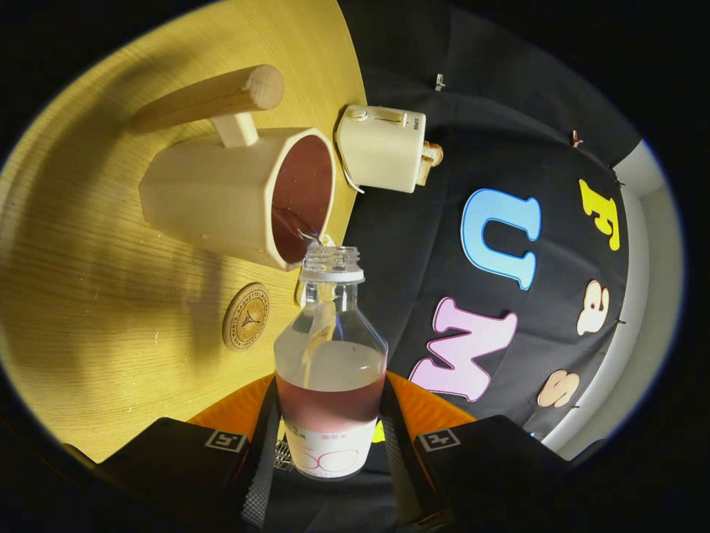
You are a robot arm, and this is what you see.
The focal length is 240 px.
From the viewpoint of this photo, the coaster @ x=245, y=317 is 242 millimetres away.
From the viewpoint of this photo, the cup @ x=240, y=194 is 90 millimetres away.
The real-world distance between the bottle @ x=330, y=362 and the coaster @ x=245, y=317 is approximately 182 millimetres.
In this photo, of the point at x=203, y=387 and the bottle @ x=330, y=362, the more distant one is the point at x=203, y=387.
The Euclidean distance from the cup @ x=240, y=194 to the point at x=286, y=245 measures 51 millimetres.
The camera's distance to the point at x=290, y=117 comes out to 254 millimetres.
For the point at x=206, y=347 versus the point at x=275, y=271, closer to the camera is the point at x=206, y=347.
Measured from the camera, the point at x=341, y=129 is 353 millimetres away.
